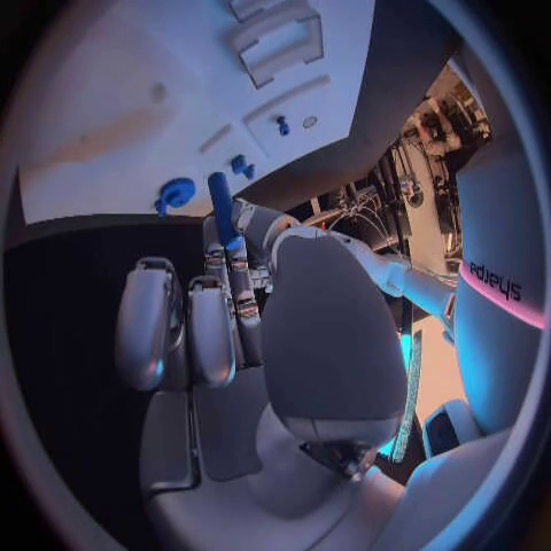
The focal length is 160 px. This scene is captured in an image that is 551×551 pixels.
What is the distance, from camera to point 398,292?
0.425 m

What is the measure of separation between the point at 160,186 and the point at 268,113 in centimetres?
18.0

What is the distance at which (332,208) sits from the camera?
1562mm

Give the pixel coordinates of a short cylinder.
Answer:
[220, 199]

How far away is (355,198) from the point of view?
1152 millimetres

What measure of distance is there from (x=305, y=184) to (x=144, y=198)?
0.441 meters

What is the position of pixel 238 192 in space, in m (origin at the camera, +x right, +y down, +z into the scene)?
(-0.077, -0.156, 0.340)

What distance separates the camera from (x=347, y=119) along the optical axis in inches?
7.59

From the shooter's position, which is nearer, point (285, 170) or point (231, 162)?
point (231, 162)

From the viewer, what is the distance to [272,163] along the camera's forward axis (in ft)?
0.891

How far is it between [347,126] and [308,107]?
0.117 metres

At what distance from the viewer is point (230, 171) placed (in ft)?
0.790

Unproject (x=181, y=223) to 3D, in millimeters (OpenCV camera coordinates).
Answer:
(-251, -117, 384)

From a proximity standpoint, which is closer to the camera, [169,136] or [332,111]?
[169,136]

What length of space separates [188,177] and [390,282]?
606 mm

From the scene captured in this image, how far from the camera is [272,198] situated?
47.4 cm

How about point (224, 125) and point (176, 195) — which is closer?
point (224, 125)

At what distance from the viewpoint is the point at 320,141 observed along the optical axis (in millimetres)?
245
